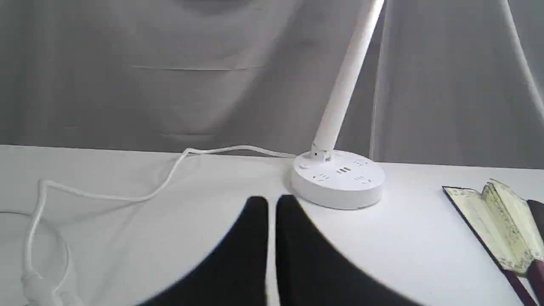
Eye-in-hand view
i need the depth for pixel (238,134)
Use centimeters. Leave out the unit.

146.7

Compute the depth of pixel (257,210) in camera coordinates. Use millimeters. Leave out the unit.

105

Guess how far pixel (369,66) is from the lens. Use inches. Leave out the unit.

53.8

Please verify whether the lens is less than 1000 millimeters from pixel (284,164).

yes

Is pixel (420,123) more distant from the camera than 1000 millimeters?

yes

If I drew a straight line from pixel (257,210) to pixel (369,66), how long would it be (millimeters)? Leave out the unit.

1338

